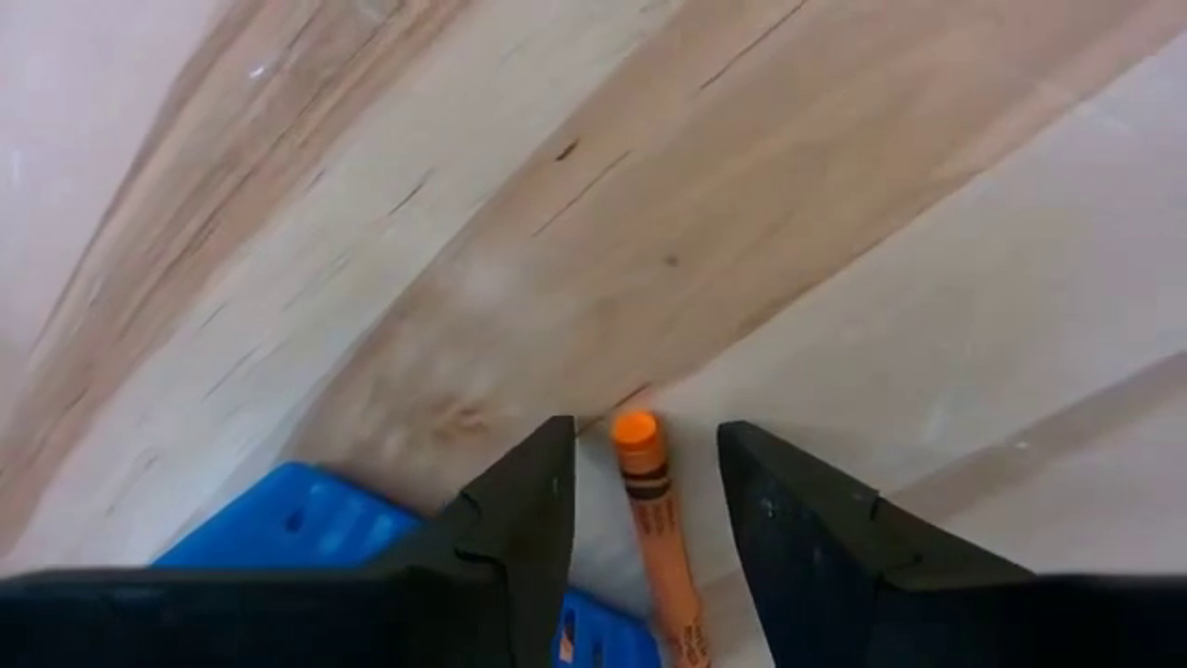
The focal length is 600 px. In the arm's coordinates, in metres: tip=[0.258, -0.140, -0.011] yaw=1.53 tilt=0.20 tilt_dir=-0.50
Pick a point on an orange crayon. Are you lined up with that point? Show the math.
Orange crayon: pixel (653, 529)
Going straight down, the gripper lands at: (654, 444)
Gap right in the image ≈ 0.000 m
Gap up in the image ≈ -0.016 m
Image right, in the arm's axes = (cos(yaw), sin(yaw)) = (cos(1.53), sin(1.53)) = (0.041, 0.999)
Image up, in the arm's axes = (-sin(yaw), cos(yaw)) = (-0.999, 0.041)
Move = gap right × image right + gap up × image up = 0.000 × (0.041, 0.999) + (-0.016) × (-0.999, 0.041) = (0.016, -0.001) m
New position = tip + move = (0.258, -0.140) + (0.016, -0.001) = (0.274, -0.141) m
Distance to move = √(0.016² + (-0.001)²) = 0.016 m
Lined up (within 0.02 m)? 0.016 < 0.02, so yes
